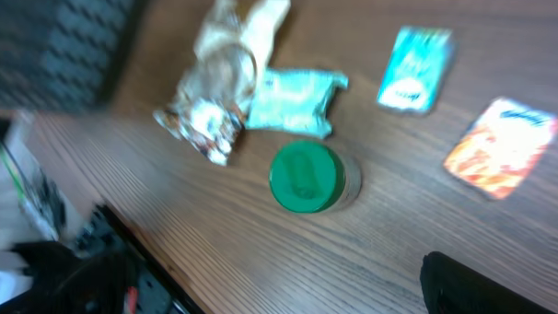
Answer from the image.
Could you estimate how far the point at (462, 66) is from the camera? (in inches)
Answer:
11.2 in.
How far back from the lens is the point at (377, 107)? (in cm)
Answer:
32.1 cm.
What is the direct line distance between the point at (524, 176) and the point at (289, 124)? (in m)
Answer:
0.222 m.
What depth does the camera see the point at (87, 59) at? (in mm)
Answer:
494 mm.
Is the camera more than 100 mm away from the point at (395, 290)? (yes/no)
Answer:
Yes.
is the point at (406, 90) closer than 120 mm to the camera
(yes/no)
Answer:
No.
